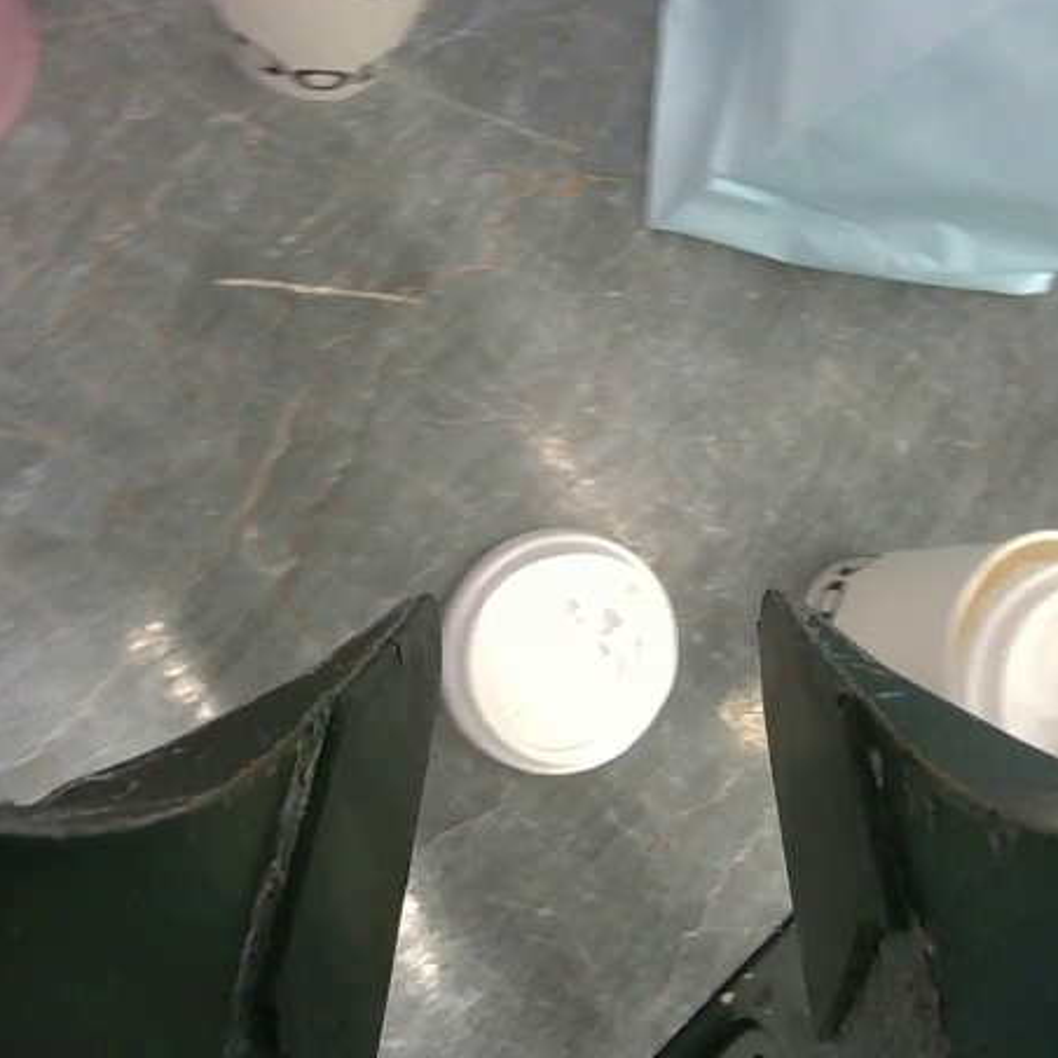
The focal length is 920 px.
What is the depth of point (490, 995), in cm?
34.0
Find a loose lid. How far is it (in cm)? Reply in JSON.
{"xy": [560, 647], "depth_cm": 33.2}
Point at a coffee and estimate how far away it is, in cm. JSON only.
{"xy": [1052, 647], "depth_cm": 27.5}
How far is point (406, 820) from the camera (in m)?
0.123
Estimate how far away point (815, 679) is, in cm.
10.8
